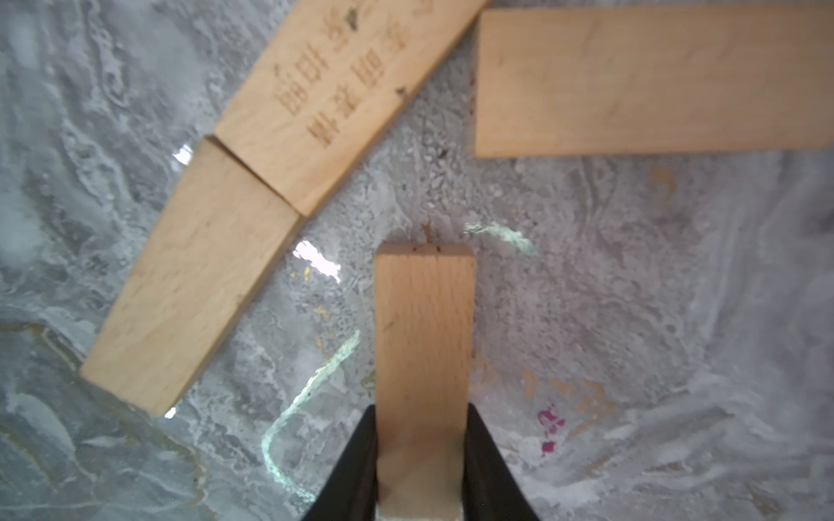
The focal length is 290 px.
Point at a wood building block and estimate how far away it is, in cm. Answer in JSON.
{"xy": [427, 491], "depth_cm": 8.4}
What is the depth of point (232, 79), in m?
0.069
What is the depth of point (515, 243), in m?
0.083
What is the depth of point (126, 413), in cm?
10.4
